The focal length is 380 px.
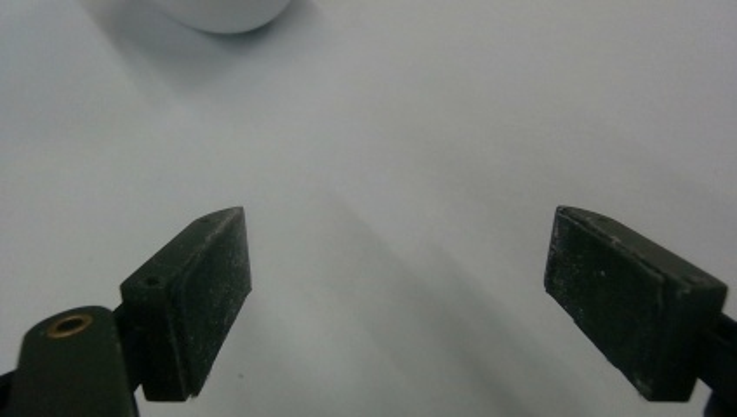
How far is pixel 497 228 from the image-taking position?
143 millimetres

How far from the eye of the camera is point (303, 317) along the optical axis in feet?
0.438

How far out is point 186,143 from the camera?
0.173 metres

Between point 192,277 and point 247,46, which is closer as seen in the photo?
point 192,277

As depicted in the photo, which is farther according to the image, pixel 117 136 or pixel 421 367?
pixel 117 136

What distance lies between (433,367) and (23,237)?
6.80 inches

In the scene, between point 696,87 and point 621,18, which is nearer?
point 696,87

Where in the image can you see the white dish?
[228, 11]

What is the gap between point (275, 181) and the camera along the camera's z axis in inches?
6.32

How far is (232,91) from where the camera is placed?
0.611ft

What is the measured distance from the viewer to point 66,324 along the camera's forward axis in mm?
62

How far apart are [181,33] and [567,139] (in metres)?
0.207

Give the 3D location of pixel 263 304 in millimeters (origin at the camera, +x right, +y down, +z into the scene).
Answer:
(-38, 35, 137)

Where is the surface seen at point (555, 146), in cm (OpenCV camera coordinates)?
(7.9, -2.6, 15.8)

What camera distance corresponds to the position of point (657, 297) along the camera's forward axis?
65 mm

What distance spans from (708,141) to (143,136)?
246 mm

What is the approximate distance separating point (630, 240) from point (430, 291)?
70 mm

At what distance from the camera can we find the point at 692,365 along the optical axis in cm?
6.6
